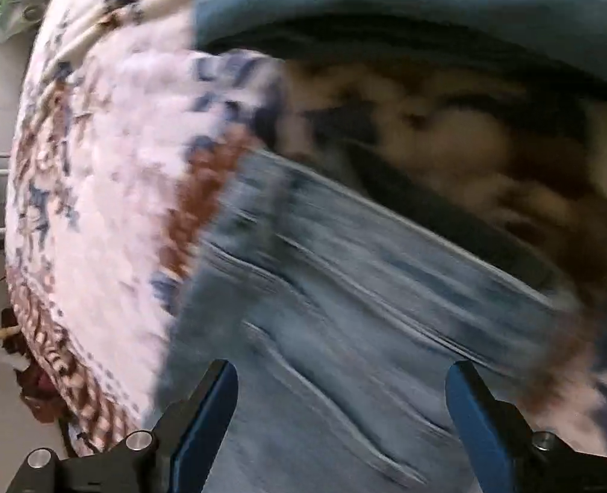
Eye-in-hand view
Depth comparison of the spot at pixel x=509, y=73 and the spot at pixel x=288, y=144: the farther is the spot at pixel x=288, y=144.
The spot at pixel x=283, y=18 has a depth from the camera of 14.6 cm.
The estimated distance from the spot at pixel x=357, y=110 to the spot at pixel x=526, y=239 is 12.6 cm.
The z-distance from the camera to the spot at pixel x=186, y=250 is 30.4 cm.
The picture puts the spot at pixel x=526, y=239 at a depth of 17.2 cm.
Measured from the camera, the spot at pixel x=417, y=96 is 19.9 cm away.
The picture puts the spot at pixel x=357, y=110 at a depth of 22.0 cm.
